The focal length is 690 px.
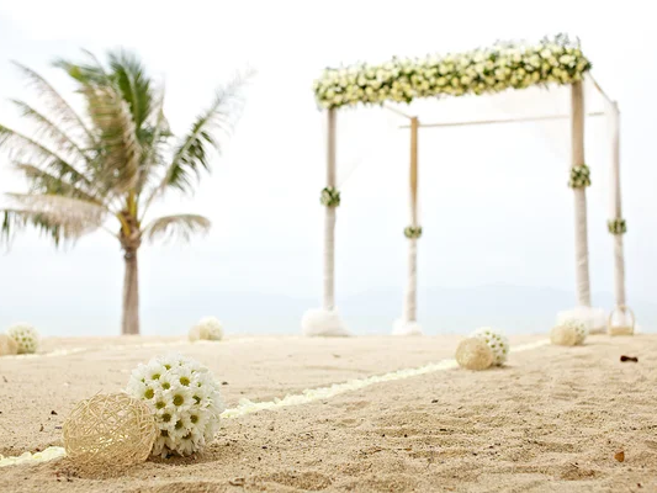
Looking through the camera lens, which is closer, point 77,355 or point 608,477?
point 608,477

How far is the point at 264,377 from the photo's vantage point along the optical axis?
4.31m

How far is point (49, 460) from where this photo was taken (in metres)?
2.23

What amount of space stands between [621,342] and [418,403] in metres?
4.00

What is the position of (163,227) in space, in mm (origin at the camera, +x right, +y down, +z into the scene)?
(-2656, -307, 11236)

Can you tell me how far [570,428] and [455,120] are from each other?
7415mm

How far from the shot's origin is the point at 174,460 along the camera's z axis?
2.24m

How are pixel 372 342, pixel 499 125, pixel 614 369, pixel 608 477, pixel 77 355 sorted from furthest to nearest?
pixel 499 125, pixel 372 342, pixel 77 355, pixel 614 369, pixel 608 477

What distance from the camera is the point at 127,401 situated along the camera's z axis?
2.11 meters

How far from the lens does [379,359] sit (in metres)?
5.48

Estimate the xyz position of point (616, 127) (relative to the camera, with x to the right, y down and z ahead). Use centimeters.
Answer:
(366, -151, 875)

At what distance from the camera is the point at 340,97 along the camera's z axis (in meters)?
9.03

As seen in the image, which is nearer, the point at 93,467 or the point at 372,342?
the point at 93,467

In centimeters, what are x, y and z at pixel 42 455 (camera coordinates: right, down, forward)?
(-94, 69, 230)

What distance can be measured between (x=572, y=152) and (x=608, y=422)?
5982 millimetres

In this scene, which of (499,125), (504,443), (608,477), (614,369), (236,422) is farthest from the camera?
(499,125)

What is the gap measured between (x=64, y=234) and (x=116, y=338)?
313 cm

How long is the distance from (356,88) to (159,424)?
7256 millimetres

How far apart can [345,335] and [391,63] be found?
3510 mm

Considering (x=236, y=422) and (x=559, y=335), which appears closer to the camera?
(x=236, y=422)

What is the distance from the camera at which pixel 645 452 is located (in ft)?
7.48

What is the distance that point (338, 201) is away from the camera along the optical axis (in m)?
8.98

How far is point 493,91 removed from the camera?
8577 millimetres
